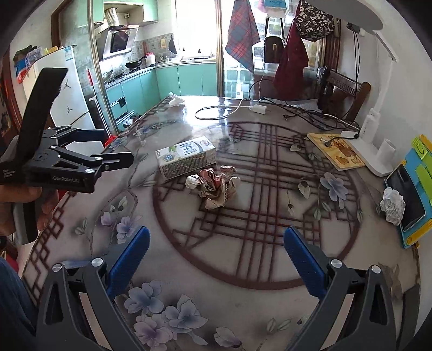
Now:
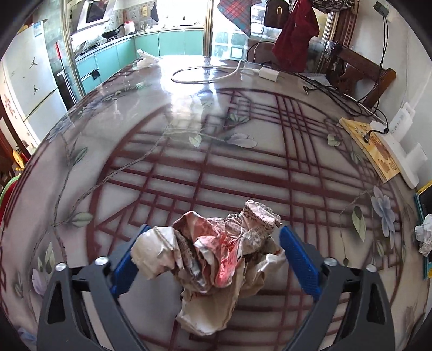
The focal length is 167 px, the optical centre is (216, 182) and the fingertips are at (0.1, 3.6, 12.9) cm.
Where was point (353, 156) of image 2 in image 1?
[311, 155]
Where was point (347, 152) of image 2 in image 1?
[306, 154]
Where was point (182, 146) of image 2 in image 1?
[203, 153]
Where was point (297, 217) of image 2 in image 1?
[257, 182]
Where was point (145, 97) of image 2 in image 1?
[179, 128]
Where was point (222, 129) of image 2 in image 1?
[224, 146]
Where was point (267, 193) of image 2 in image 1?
[242, 172]
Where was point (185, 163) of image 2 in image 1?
[204, 161]
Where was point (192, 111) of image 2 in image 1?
[208, 137]
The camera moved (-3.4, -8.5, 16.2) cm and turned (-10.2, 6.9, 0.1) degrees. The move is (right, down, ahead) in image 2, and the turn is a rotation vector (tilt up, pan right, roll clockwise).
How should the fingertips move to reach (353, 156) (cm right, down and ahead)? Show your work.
Same point in image 1: (311, 155)
Lens distortion: too large to triangulate
Estimated depth ≈ 19.6 cm
Right of the camera ≈ 21.9 cm
Down from the camera ≈ -4.1 cm
Offset = (right, down, depth) − fingertips = (21.9, -4.1, 19.6) − (0.1, 3.6, 12.9) = (21.8, -7.7, 6.7) cm
Would closing now pinch that exact spot? no
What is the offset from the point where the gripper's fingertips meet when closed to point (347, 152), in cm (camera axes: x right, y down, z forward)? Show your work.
Same point in image 1: (306, 154)
Lens distortion: too large to triangulate
Estimated depth ≈ 19.8 cm
Right of the camera ≈ 20.6 cm
Down from the camera ≈ -4.6 cm
Offset = (right, down, depth) − fingertips = (20.6, -4.6, 19.8) − (0.1, 3.6, 12.9) = (20.5, -8.2, 6.9) cm
Would closing now pinch that exact spot? no
